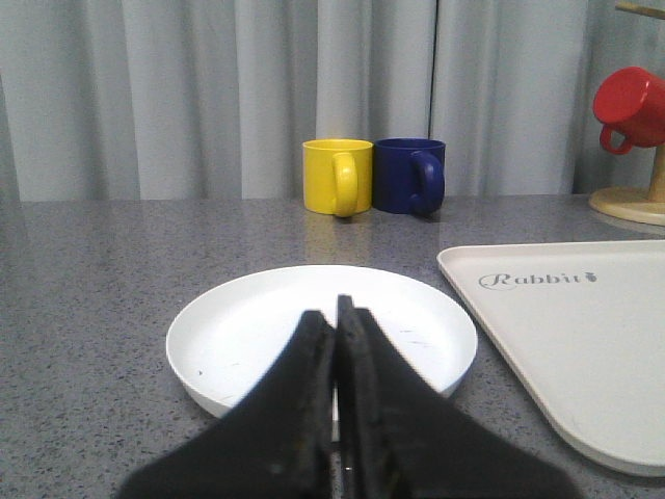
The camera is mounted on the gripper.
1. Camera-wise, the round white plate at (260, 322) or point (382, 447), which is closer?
point (382, 447)
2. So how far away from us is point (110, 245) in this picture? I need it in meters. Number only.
0.512
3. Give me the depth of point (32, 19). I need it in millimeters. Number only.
621
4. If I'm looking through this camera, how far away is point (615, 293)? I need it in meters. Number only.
0.394
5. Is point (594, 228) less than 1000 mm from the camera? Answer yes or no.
Yes
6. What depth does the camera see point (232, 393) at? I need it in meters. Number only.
0.275
